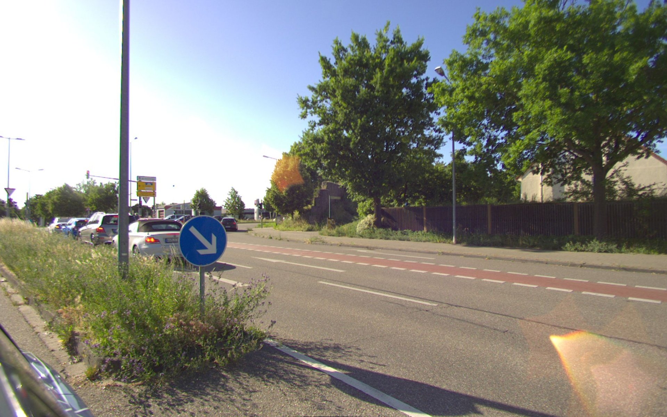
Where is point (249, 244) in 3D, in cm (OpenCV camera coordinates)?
(-455, 211, 2012)

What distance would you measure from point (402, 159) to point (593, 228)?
34.2 ft

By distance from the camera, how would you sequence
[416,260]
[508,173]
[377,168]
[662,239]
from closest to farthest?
[416,260] < [662,239] < [508,173] < [377,168]

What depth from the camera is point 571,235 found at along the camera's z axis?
15635 millimetres

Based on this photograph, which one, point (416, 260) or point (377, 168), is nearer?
point (416, 260)

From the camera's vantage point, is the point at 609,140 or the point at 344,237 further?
the point at 344,237

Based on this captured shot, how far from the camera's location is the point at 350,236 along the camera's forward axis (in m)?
23.1

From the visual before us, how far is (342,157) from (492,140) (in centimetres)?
887

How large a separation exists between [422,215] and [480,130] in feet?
20.7

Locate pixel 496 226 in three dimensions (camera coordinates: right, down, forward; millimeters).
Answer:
(9266, 1010, 19083)

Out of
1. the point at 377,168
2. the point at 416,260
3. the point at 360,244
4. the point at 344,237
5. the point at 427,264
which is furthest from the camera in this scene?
the point at 344,237

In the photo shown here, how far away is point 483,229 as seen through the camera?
64.0 ft

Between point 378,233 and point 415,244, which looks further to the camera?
point 378,233

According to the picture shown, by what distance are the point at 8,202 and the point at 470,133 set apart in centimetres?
4089

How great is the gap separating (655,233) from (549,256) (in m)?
5.73

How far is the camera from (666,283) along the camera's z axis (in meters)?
8.12

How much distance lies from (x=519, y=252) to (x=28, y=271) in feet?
50.6

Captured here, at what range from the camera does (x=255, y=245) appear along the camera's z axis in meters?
19.6

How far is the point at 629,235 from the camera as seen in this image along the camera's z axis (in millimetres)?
15191

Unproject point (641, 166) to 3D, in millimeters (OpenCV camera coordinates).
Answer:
(27072, -3413, 29992)

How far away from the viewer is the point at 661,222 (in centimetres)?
1454

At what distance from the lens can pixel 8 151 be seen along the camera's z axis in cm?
3304

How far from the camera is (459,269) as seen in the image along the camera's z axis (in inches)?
405
